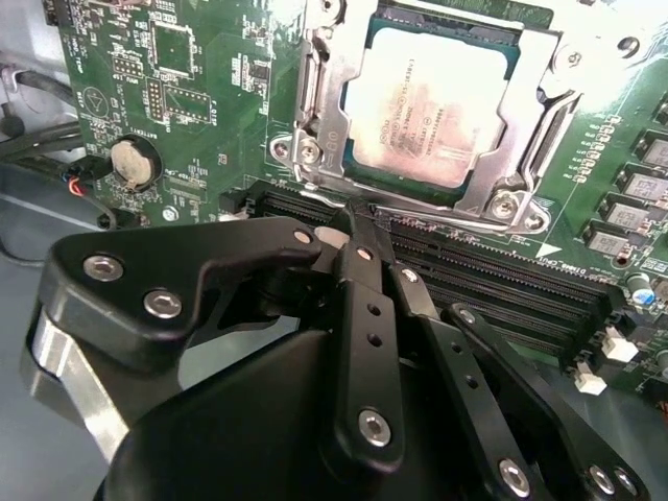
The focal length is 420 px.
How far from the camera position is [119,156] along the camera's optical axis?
0.17 metres

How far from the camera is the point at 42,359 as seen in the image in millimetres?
71

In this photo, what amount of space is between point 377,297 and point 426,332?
1.4cm

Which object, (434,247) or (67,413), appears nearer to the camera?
(67,413)

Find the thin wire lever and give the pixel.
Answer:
[438,218]

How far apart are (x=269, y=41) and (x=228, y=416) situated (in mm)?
120

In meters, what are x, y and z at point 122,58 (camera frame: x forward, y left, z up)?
(0.156, 0.080, 0.072)

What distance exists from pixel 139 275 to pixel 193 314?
0.49 inches

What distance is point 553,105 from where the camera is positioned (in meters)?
0.12

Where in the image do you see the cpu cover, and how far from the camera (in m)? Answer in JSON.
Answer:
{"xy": [543, 129], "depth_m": 0.120}

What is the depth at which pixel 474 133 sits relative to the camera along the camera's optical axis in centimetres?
12.5

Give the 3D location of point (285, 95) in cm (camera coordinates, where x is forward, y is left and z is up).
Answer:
(14.5, 1.6, 5.4)

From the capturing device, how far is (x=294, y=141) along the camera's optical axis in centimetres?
14.7

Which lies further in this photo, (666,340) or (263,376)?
(666,340)

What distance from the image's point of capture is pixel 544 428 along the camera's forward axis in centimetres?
9.0

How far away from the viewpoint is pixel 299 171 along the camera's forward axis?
0.15 meters

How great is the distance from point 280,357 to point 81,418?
34 millimetres

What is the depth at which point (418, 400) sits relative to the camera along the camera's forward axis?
8.3 centimetres

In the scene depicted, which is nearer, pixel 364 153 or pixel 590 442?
pixel 590 442

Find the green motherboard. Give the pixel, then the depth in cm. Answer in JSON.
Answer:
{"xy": [199, 116], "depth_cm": 16.0}
